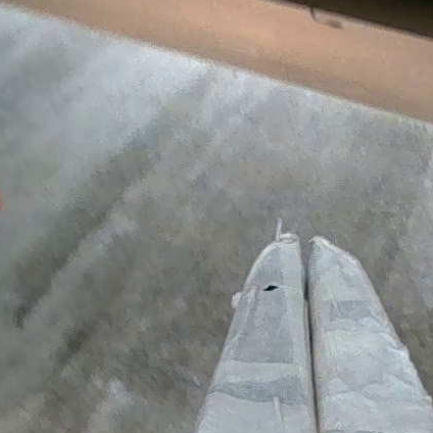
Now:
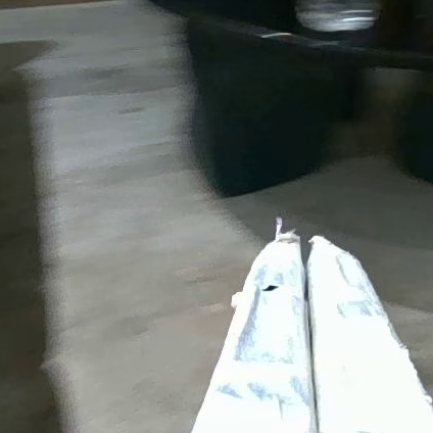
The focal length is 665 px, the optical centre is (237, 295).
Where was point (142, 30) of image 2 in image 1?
out of view
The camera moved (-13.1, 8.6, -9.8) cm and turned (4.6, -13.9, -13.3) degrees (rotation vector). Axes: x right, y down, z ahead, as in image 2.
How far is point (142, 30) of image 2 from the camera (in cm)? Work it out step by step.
Match in image 1: out of view, so can't triangulate
Depth by eye ≈ 165.4 cm
